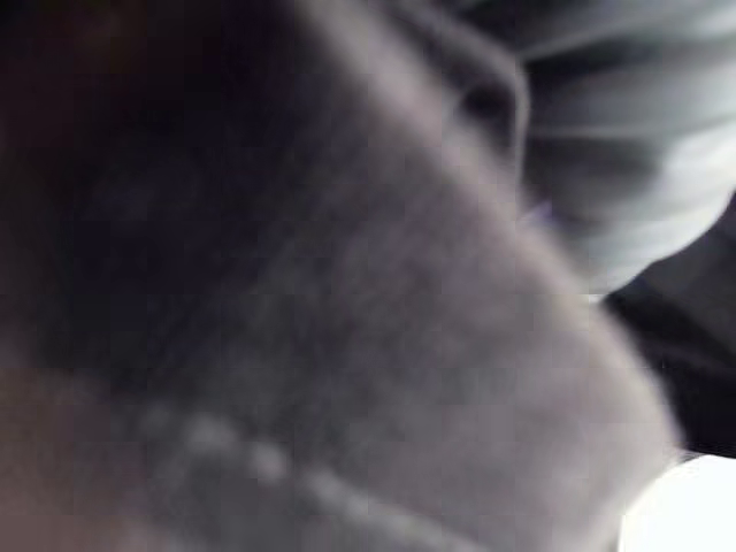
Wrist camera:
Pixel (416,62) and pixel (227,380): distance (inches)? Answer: It's about 2.4 inches.
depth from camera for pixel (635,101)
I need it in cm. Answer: It's roughly 6.3 centimetres from the lens.
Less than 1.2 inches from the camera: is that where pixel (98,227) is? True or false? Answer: false
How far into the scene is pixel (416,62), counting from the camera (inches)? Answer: About 2.5 inches.
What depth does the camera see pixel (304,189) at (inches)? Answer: Its depth is about 2.3 inches.
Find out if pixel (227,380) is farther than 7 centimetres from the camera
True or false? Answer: false
